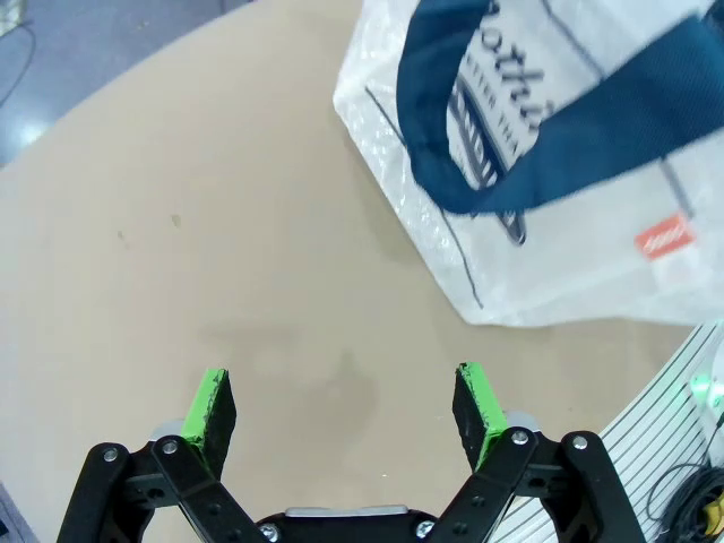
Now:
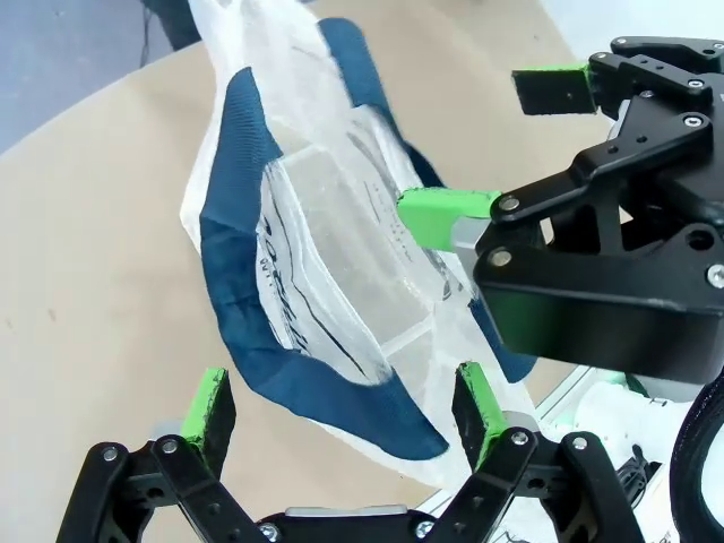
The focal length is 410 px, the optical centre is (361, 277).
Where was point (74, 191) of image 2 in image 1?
[208, 97]
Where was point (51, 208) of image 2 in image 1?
[181, 114]
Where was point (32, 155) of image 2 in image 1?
[159, 70]
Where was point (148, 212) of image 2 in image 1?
[293, 112]
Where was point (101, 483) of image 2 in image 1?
on the gripper
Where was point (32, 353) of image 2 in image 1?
[146, 264]
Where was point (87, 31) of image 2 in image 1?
[176, 38]
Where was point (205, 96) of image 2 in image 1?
[342, 15]
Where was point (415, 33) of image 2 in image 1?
out of view
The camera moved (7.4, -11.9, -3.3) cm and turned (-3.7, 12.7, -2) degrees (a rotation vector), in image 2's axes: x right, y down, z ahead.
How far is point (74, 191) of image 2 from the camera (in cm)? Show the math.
Same point in image 1: (208, 97)
Lens distortion: too large to triangulate
Estimated depth: about 34.0 cm
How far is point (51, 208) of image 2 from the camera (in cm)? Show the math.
Same point in image 1: (181, 114)
Lens distortion: too large to triangulate
Estimated depth: about 33.1 cm
